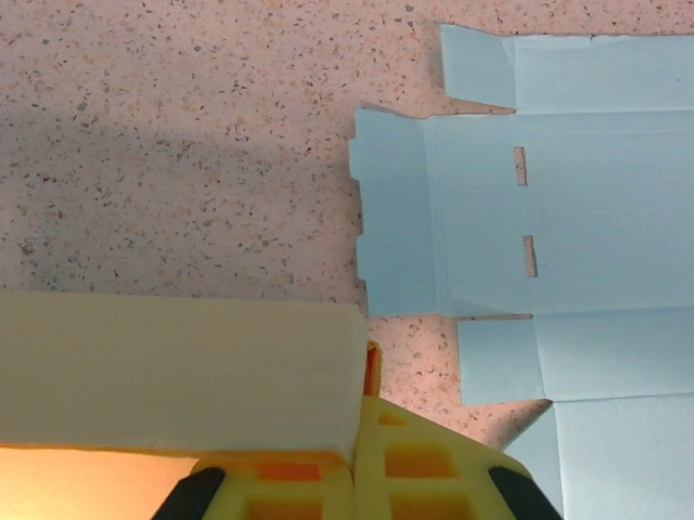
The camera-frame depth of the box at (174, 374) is 75 millimeters.
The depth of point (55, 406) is 68 millimeters.
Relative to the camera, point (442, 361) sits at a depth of 197 millimeters.
